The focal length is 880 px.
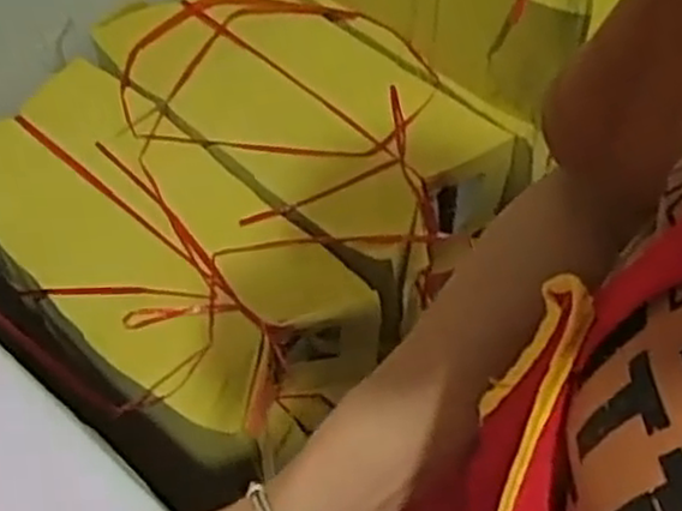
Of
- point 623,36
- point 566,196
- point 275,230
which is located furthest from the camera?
point 275,230

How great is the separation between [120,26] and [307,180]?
335mm

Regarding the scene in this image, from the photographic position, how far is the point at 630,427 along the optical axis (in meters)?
0.192

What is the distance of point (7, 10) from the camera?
0.991 m

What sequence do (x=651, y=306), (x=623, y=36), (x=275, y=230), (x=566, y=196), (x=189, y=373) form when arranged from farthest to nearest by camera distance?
(x=275, y=230) > (x=189, y=373) > (x=566, y=196) > (x=623, y=36) > (x=651, y=306)

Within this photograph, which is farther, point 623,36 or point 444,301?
point 444,301

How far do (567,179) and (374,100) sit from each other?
2.377 ft

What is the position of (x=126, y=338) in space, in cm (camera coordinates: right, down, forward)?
(-20.5, 8.0, 83.6)

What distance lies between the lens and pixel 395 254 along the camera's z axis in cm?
87.3

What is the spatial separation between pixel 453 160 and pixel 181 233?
30.0cm

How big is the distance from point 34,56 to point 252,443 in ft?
1.839

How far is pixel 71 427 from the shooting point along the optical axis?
481mm

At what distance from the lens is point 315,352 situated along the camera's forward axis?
0.931 meters

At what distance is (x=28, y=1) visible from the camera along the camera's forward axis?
99.8 centimetres

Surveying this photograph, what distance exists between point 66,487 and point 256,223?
47.1 cm

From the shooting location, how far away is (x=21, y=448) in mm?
465

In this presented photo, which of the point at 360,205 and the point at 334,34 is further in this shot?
the point at 334,34

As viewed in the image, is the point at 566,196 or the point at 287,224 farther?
the point at 287,224

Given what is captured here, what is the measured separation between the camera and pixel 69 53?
1094 millimetres

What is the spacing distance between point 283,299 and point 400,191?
0.187 metres

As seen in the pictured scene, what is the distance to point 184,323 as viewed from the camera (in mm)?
842

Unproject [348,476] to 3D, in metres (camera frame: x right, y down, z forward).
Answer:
(0.003, 0.087, 0.346)

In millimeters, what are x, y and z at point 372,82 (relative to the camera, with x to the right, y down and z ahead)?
(37, -204, 1047)
